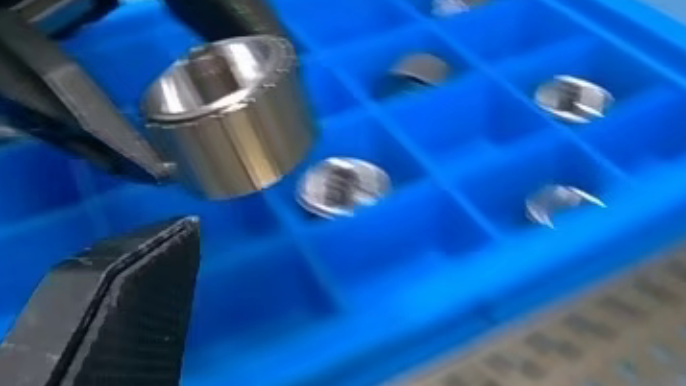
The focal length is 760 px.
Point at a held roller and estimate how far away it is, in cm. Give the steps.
Pixel: (229, 112)
Edge pixels: (154, 139), (304, 97)
Size in the image = sqrt((304 - 154)^2 + (139 - 97)^2) = 156 px
Physical size: about 3.2 cm
Depth = focal length * physical size / size in the image = 760 * 3.2 / 156 = 15.6 cm
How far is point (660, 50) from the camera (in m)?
0.294
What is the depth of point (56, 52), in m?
0.172
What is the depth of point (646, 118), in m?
0.285
